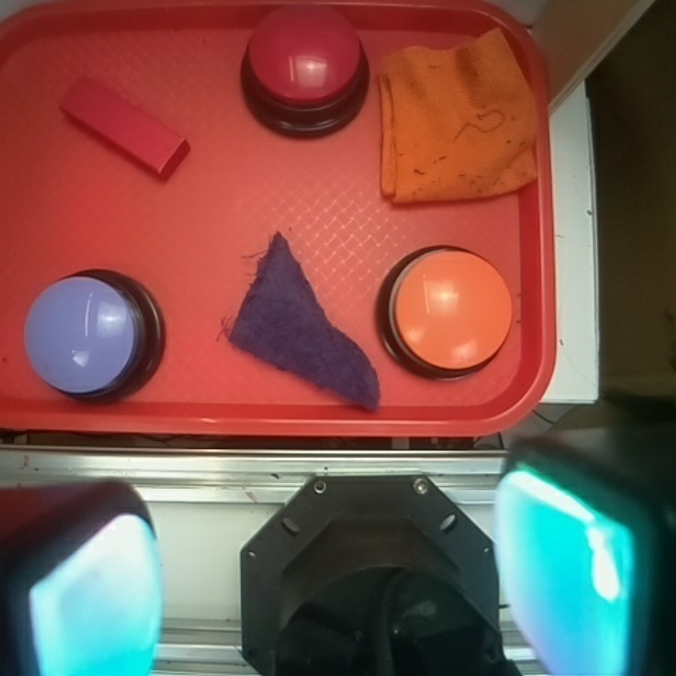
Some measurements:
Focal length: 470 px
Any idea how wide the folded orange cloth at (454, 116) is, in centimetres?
around 9.7 centimetres
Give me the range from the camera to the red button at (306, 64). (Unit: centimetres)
around 27.2 centimetres
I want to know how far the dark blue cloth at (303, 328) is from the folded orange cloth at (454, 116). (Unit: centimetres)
around 16.5 centimetres
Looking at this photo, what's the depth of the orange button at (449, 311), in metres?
around 0.269 metres
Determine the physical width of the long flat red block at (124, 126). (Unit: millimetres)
around 28 millimetres
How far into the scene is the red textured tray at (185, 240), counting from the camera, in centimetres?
around 29.9 centimetres
